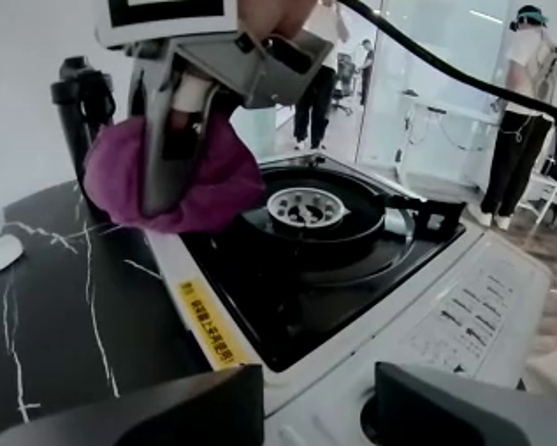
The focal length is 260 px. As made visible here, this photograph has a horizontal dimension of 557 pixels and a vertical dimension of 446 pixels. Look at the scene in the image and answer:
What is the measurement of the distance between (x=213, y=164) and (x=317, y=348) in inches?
5.18

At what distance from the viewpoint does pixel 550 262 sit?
145.7 centimetres

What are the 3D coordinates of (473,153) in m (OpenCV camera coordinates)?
(2.026, -0.766, 2.305)

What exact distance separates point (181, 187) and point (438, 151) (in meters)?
2.999

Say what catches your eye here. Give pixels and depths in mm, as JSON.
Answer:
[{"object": "white casing", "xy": [459, 295], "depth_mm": 137}, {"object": "yellow label strip", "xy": [201, 311], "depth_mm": 137}, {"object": "round burner", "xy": [315, 209], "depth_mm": 236}]

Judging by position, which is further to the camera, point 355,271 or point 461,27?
point 461,27

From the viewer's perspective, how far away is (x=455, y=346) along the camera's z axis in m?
0.110

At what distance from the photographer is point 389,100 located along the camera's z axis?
247.0cm

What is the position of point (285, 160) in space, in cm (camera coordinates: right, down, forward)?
(0.7, -7.4, 30.9)

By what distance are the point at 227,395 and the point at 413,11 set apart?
3182 mm

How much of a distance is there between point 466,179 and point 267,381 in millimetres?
3176

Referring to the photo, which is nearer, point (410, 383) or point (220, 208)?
point (410, 383)

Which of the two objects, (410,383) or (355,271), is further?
(355,271)

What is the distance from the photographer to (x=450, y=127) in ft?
7.606

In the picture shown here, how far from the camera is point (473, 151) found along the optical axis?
2.298m

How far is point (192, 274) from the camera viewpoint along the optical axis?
0.159 meters

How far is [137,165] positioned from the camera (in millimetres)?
165

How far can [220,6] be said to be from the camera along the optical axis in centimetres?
10.0
